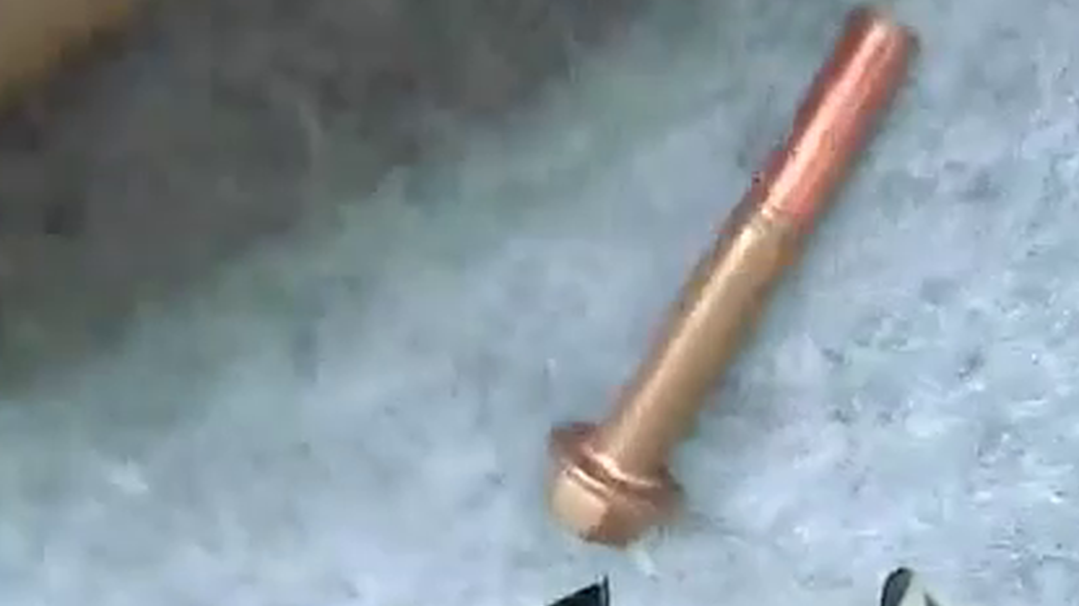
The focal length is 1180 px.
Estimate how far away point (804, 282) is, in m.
0.139
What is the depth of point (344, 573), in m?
0.159
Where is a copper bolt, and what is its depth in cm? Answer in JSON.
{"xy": [734, 287], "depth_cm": 13.7}
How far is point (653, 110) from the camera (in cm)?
12.9
